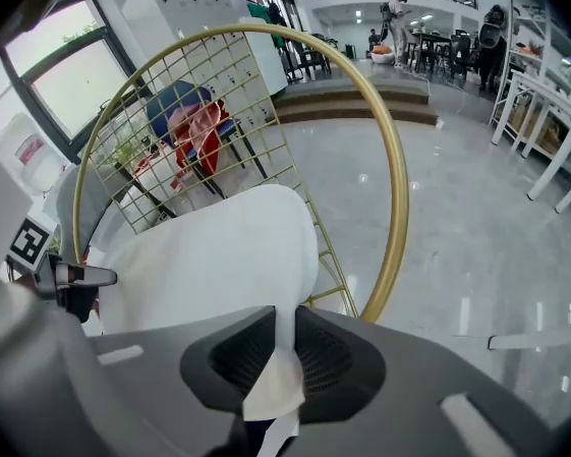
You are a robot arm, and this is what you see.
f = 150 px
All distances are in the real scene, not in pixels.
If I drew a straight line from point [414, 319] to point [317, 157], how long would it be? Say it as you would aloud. One hundred six centimetres.
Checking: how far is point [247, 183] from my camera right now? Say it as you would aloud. One hundred seven centimetres.
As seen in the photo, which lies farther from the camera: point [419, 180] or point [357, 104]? Point [357, 104].
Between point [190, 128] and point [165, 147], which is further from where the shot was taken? Point [165, 147].
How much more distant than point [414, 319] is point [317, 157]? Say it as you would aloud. Sixty-three centimetres.
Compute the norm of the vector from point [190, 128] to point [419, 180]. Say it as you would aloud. One hundred twenty-eight centimetres.
